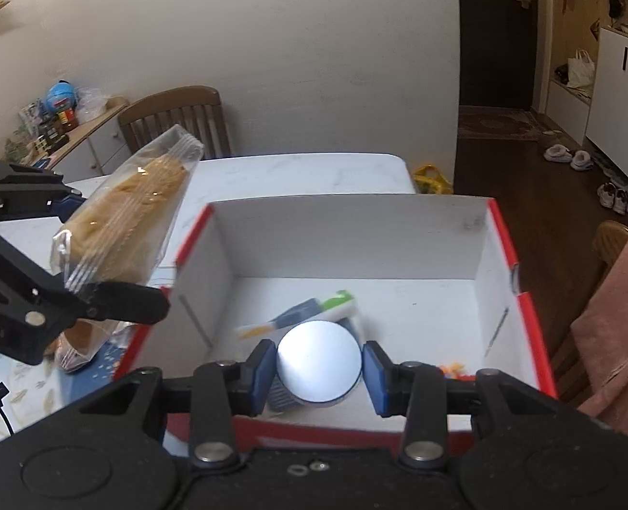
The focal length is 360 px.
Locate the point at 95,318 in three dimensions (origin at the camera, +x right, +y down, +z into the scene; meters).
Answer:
(-0.083, 0.024, 0.116)

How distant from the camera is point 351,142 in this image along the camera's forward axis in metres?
1.304

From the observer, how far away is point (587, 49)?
1609mm

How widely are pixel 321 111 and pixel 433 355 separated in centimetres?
111.4

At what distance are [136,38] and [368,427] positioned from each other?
1.419 meters

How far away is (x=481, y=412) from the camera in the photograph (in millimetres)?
72

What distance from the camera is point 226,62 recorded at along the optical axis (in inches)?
44.12

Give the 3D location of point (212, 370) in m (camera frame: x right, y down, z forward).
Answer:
(-0.027, 0.030, 0.088)

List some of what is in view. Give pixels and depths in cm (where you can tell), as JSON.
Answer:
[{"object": "pale lid", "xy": [320, 360], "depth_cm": 12.9}, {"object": "bread bag", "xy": [131, 210]}, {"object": "blue patterned mat", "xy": [94, 382]}, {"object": "box", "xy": [352, 235], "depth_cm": 34.9}]

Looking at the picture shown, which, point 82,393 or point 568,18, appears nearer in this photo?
point 82,393

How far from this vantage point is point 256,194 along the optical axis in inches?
21.63

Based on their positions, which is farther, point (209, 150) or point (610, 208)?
point (610, 208)

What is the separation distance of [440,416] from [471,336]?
0.281 metres

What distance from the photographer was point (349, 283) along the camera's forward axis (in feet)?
1.257

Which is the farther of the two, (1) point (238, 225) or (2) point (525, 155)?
(2) point (525, 155)

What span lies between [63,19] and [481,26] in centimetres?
263.9

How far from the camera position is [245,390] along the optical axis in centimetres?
9.3

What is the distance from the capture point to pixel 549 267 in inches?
50.47
